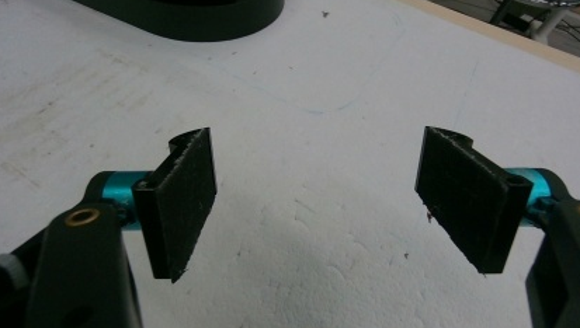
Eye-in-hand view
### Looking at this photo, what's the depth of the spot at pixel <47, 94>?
19.9cm

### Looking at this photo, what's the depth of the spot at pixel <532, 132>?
21.9cm

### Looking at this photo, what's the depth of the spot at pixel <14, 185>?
16.0cm

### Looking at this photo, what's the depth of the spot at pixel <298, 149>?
19.1cm

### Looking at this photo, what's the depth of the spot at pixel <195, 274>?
14.2cm

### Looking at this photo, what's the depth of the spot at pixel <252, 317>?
13.4cm

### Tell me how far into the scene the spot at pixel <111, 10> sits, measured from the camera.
24.9cm

